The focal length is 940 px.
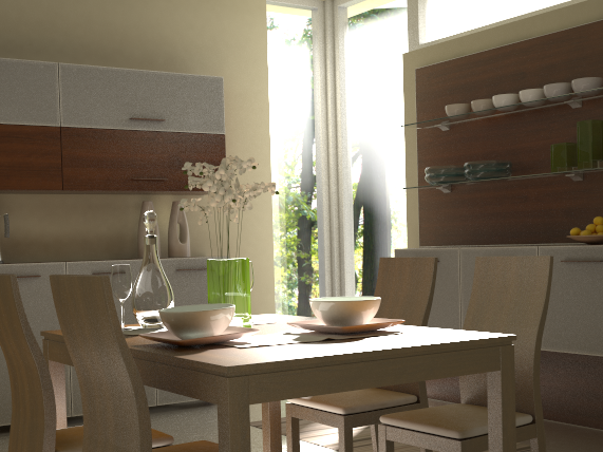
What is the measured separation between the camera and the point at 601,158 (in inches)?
197

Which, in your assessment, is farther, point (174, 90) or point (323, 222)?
point (323, 222)

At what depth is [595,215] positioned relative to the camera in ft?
17.0

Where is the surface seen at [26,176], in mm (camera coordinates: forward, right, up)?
(5689, -1660, 295)

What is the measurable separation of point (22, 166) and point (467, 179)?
2682 mm

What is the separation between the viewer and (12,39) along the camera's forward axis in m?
6.02

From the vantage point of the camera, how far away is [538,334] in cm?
322

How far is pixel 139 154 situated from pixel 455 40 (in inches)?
86.0

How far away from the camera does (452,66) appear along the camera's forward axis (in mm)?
6146

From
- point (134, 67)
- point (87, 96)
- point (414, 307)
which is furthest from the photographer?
point (134, 67)

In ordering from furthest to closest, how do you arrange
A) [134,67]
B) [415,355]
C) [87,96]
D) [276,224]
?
[276,224], [134,67], [87,96], [415,355]

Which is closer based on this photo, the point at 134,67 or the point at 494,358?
the point at 494,358

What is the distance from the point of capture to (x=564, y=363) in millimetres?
5374

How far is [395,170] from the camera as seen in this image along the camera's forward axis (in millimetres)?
6888

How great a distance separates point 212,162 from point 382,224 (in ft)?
4.66

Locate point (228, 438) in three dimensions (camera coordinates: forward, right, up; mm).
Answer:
(2270, -179, -521)

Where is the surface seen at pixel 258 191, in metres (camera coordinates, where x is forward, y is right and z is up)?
(3.19, -0.15, 0.12)

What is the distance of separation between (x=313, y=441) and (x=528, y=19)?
2793mm

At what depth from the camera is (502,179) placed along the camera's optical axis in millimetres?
5430

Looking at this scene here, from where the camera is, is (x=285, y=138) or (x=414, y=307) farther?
(x=285, y=138)

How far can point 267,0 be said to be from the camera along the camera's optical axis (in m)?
7.21

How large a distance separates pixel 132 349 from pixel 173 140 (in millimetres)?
3639

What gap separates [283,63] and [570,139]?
267cm
